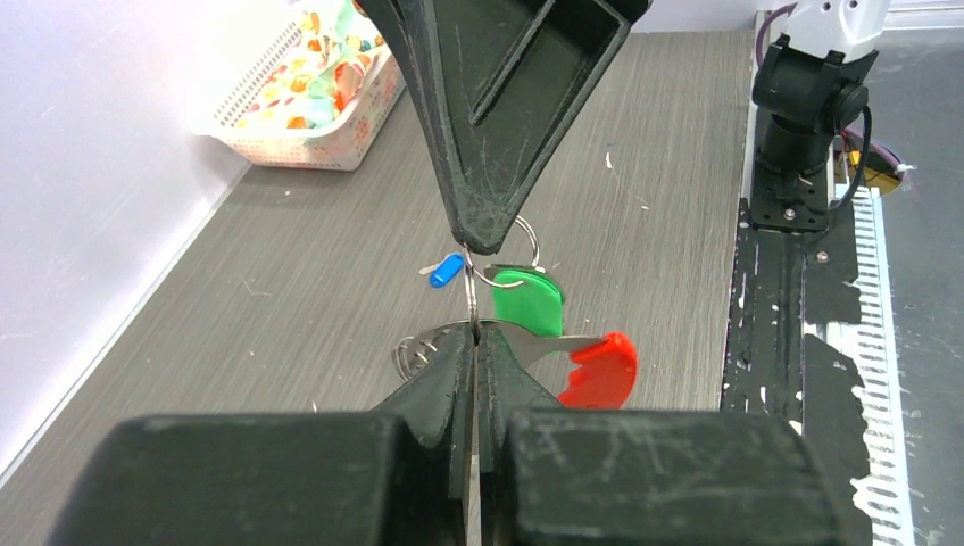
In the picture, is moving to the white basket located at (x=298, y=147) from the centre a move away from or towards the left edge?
towards
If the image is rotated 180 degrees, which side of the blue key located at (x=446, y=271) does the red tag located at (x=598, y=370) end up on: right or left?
left
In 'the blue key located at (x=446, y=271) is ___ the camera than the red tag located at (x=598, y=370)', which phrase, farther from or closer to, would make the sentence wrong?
closer to
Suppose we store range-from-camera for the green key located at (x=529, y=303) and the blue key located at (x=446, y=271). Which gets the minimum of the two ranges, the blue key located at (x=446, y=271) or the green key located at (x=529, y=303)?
the green key
